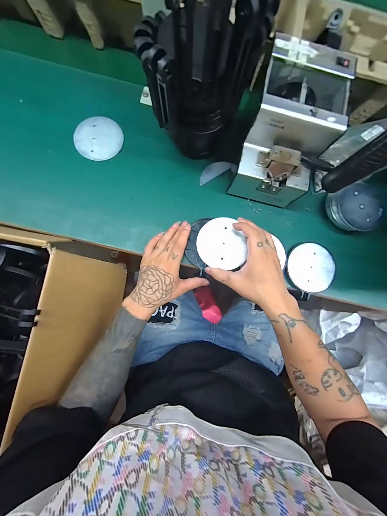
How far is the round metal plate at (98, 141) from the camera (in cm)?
38.7
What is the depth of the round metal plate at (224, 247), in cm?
34.6
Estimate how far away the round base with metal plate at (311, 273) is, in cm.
38.1
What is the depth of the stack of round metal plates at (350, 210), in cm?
39.1
